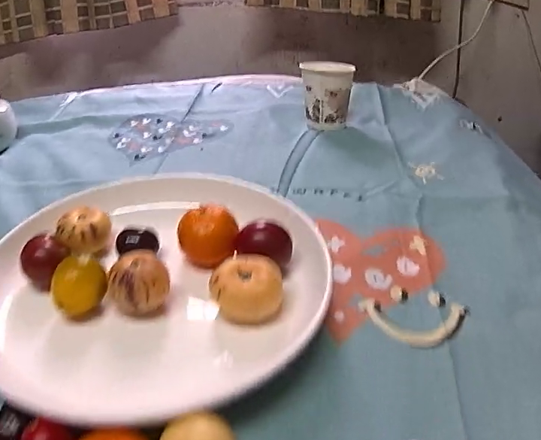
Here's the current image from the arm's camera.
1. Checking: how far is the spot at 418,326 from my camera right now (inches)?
It's 11.8 inches away.
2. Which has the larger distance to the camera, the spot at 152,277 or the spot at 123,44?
The spot at 123,44 is more distant.
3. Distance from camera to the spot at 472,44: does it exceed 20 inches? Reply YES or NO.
YES.
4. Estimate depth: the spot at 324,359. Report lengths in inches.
Depth: 10.8 inches.
